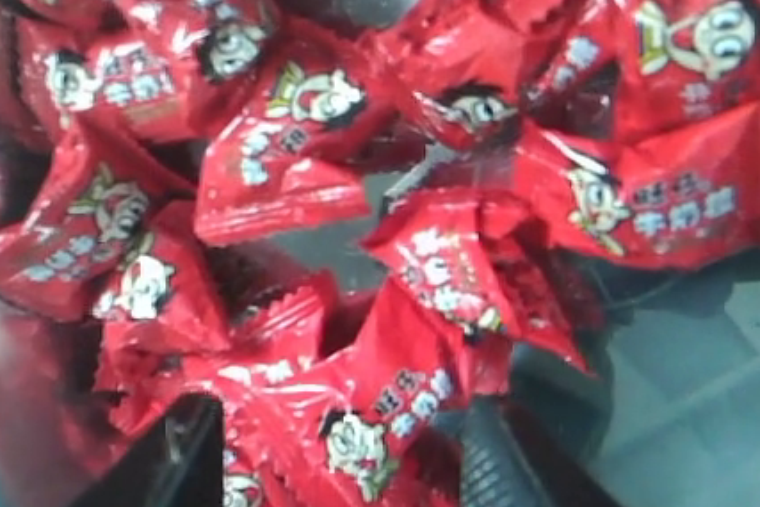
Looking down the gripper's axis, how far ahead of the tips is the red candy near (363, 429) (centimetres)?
2 centimetres from the fingertips.
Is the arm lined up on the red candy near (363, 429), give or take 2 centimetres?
yes
